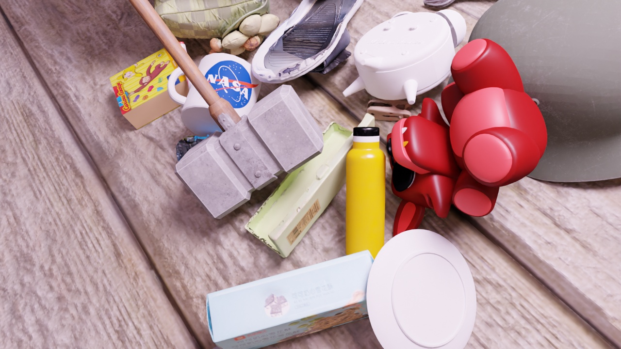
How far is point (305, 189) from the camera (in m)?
0.501
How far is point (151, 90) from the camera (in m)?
0.683
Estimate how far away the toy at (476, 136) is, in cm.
47.0
